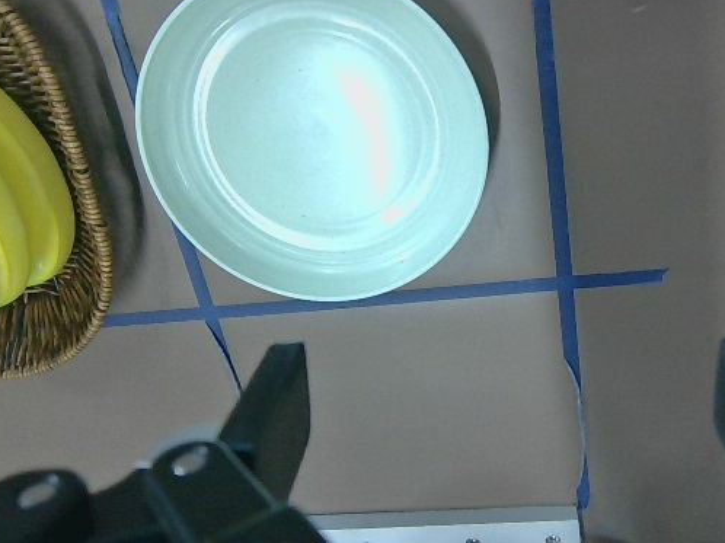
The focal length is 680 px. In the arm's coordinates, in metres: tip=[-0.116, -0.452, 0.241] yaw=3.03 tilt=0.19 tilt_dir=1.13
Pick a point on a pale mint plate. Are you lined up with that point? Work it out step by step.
Pale mint plate: at (312, 117)
Spot straight below the gripper: (516, 99)
Gap right in the image ≈ -0.116 m
Gap up in the image ≈ -0.009 m
Image right, in the arm's axes = (cos(yaw), sin(yaw)) = (cos(3.03), sin(3.03)) = (-0.994, 0.111)
Image up, in the arm's axes = (-sin(yaw), cos(yaw)) = (-0.111, -0.994)
Move = gap right × image right + gap up × image up = -0.116 × (-0.994, 0.111) + (-0.009) × (-0.111, -0.994) = (0.116, -0.004) m
New position = tip + move = (-0.116, -0.452) + (0.116, -0.004) = (0.000, -0.456) m
Length of the move = √(0.116² + (-0.004)²) = 0.116 m
Lined up (within 0.02 m)? 0.116 ≥ 0.02, so no
